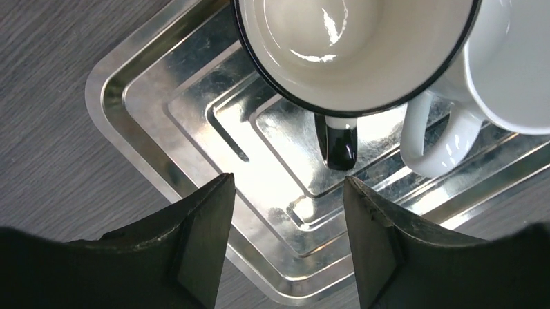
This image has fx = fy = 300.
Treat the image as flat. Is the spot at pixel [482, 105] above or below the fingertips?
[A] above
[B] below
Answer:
A
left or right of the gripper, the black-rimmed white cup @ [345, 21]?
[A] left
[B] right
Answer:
B
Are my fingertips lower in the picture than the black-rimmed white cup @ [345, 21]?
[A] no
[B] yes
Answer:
B
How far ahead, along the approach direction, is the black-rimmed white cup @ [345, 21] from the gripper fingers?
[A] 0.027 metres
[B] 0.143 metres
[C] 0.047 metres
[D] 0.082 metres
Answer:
D
